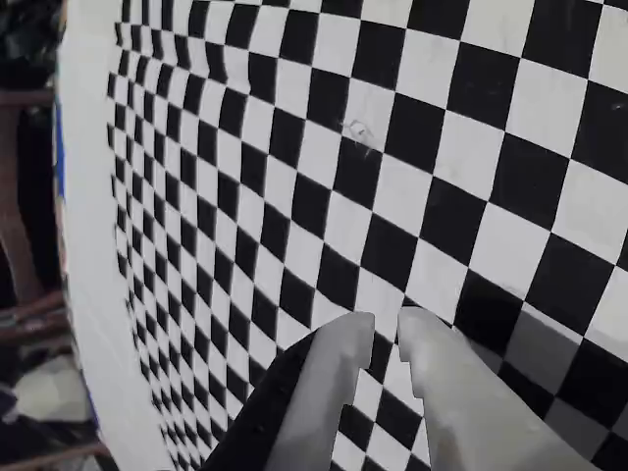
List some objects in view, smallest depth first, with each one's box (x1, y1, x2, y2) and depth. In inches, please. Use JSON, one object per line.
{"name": "black and white checkered mat", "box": [107, 0, 628, 471], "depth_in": 8.2}
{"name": "brown wooden chair", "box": [0, 90, 52, 305], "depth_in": 27.7}

